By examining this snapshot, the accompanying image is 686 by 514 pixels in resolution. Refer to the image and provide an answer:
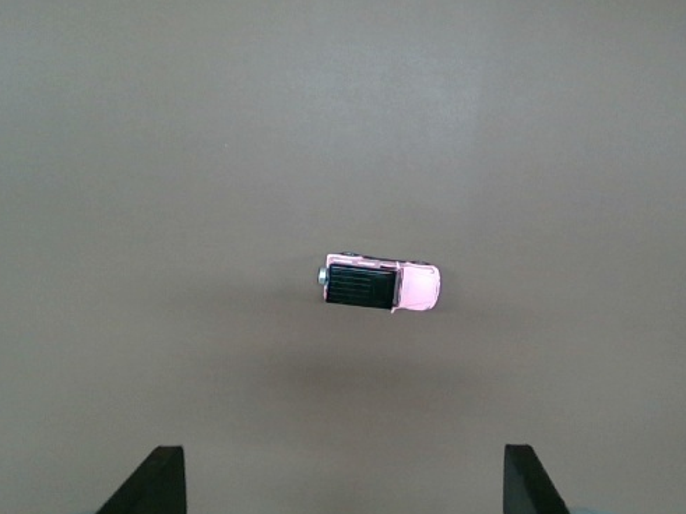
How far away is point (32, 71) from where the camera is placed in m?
0.603

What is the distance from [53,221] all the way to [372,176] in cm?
36.2

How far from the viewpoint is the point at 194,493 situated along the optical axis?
67.0 cm

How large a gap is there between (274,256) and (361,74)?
22.1 cm

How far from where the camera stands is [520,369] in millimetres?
618

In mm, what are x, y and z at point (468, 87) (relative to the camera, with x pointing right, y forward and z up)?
(136, 572, 183)

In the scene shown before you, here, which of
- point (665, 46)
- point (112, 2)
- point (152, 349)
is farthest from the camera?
point (152, 349)

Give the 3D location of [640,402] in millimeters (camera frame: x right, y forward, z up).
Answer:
(350, 613, -172)

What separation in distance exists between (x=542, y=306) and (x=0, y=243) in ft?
2.035

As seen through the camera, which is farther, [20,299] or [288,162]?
[20,299]

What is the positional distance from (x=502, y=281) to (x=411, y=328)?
11.6cm

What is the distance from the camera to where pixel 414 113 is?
58.0 cm

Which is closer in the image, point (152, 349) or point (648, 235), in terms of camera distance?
point (648, 235)

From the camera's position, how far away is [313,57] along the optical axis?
22.78 inches

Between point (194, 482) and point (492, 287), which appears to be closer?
point (492, 287)

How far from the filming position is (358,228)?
60.6 centimetres

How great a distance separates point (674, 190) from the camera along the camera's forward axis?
572mm

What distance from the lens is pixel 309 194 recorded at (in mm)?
604

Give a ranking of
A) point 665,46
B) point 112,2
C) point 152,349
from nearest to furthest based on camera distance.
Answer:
point 665,46 → point 112,2 → point 152,349

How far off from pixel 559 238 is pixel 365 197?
0.728 ft

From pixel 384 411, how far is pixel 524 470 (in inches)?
20.54

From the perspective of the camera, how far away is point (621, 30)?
550mm

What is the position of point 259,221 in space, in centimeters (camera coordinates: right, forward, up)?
(-9.3, 61.2, 4.0)
